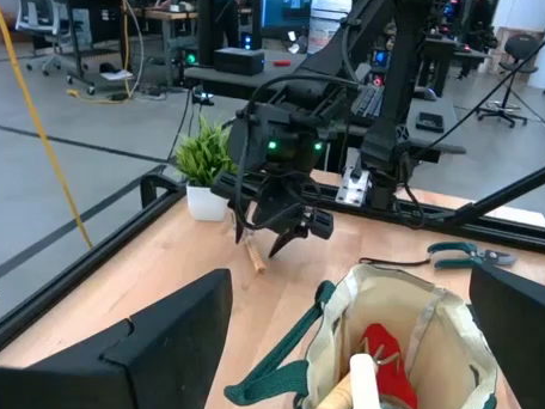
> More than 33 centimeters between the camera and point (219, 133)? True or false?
true
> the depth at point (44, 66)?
503.7 centimeters
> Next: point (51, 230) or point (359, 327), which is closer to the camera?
point (359, 327)
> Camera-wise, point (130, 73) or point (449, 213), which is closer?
point (449, 213)
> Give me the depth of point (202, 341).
8.7 centimeters
